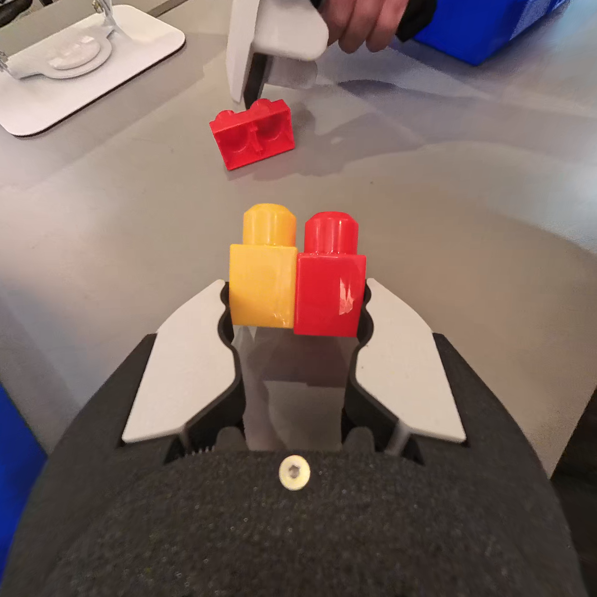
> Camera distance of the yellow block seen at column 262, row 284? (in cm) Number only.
11.6
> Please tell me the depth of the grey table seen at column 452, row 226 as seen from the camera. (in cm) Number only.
18.5
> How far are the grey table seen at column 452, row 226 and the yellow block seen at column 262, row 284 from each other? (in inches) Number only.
6.1
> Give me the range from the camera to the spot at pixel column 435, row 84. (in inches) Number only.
9.6
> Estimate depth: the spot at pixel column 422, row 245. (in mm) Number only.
181
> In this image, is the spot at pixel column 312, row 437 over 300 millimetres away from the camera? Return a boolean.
False
